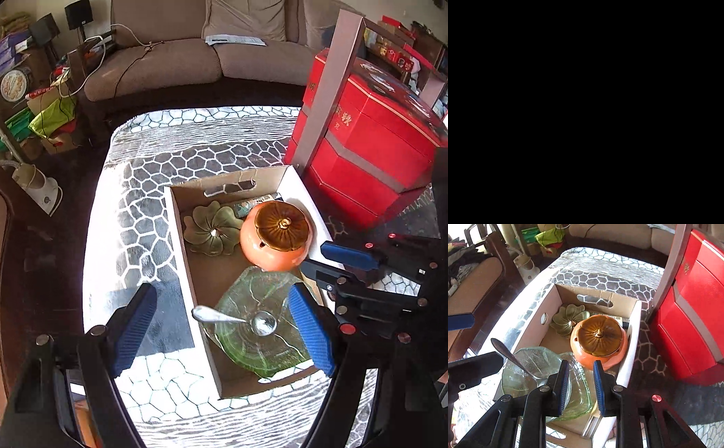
dist the green flower-shaped dish seen at x=568, y=319 to the cardboard box seen at x=531, y=331? (in centimeters) Roughly is fine. Format: JSON
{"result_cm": 9}
Please identify which of the green flower-shaped dish seen at x=568, y=319 and the metal spoon seen at x=508, y=355 is nearest the camera. Format: JSON
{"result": "metal spoon"}
Give me the depth of the orange lidded pot seen at x=598, y=341. (in centimeters) Roughly is fine. Format: JSON
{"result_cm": 18}
For the cardboard box seen at x=531, y=331 and the point at x=508, y=256, whose distance to the camera is larger? Format: JSON
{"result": "point at x=508, y=256"}
